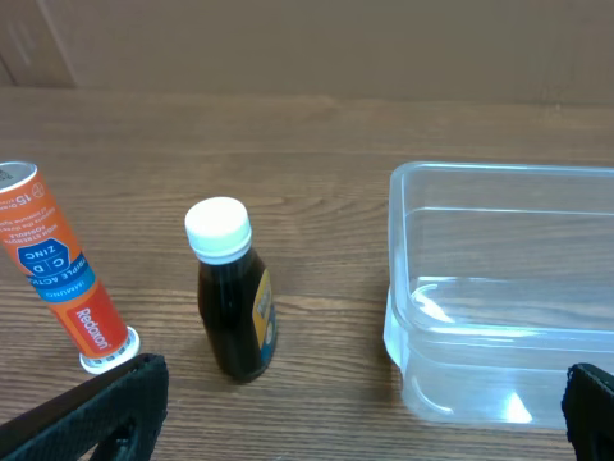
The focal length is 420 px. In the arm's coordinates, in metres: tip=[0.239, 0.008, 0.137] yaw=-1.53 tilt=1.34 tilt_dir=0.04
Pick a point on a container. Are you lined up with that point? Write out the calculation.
Container: pixel (563, 266)
Spot straight below the gripper: below the picture
Gap right in the picture: about 0.153 m
Gap up in the picture: about 0.172 m
Picture right, in the arm's axes = (cos(yaw), sin(yaw)) = (cos(-1.53), sin(-1.53)) = (0.041, -0.999)
Picture up, in the arm's axes = (-sin(yaw), cos(yaw)) = (0.999, 0.041)
Move = gap right * picture right + gap up * picture up = 0.153 * (0.041, -0.999) + 0.172 * (0.999, 0.041) = (0.178, -0.146) m
Target = tip + move = (0.239, 0.008) + (0.178, -0.146) = (0.417, -0.138) m
Length of the move = sqrt(0.178^2 + (-0.146)^2) = 0.230 m
Lined up (within 0.02 m)? 0.230 >= 0.02, so no
